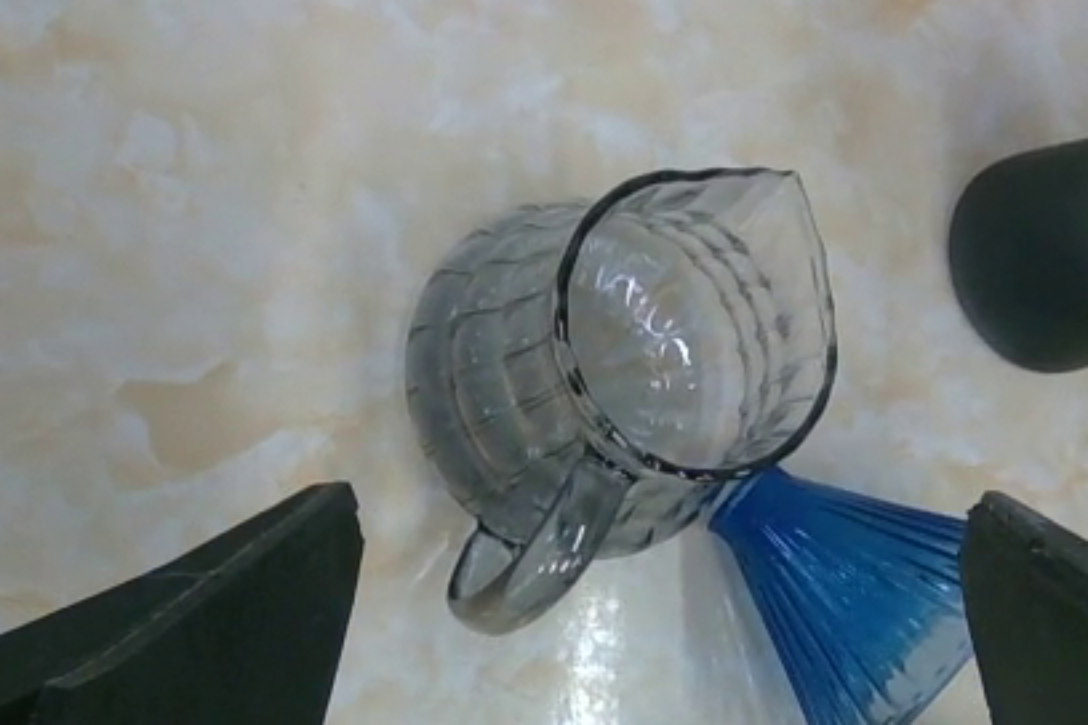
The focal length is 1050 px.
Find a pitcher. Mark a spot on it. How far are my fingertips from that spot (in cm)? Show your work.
Where the fingertips would meet: at (652, 520), depth ≈ 14.9 cm
Pitcher: at (622, 355), depth ≈ 32.5 cm
Forward = object depth - fingertip depth = 32.5 - 14.9 = 17.6 cm
Right of the fingertips ≈ -0.8 cm
Down from the fingertips ≈ -2.8 cm
Straight-line distance = √(forward² + right² + down²) = √(17.6² + (-0.8)² + (-2.8)²) = 17.8 cm
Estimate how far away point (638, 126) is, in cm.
36.1
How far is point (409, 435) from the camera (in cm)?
31.1
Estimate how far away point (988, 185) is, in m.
0.403
